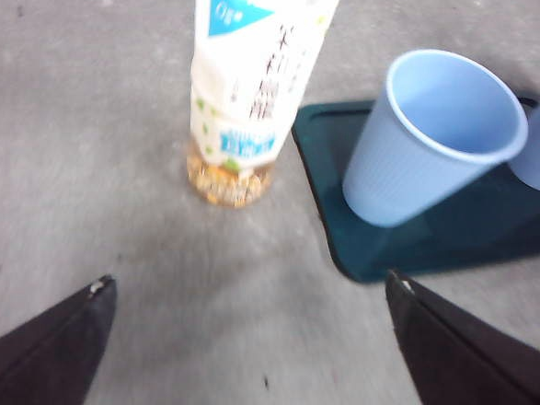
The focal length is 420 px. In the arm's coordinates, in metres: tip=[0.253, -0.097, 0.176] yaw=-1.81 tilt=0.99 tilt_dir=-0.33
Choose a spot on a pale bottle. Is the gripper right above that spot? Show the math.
Pale bottle: at (255, 84)
Going straight down, the gripper lands at: (219, 389)
Error right in the image ≈ 0.004 m
Error up in the image ≈ 0.112 m
Image right, in the arm's axes = (cos(yaw), sin(yaw)) = (cos(-1.81), sin(-1.81)) = (-0.237, -0.972)
Image up, in the arm's axes = (-sin(yaw), cos(yaw)) = (0.972, -0.237)
Move = error right * image right + error up * image up = 0.004 * (-0.237, -0.972) + 0.112 * (0.972, -0.237) = (0.108, -0.030) m
Goal = tip + move = (0.253, -0.097) + (0.108, -0.030) = (0.361, -0.127) m
Distance to move = sqrt(0.108^2 + (-0.030)^2) = 0.112 m
Lined up (within 0.02 m)? 0.112 >= 0.02, so no
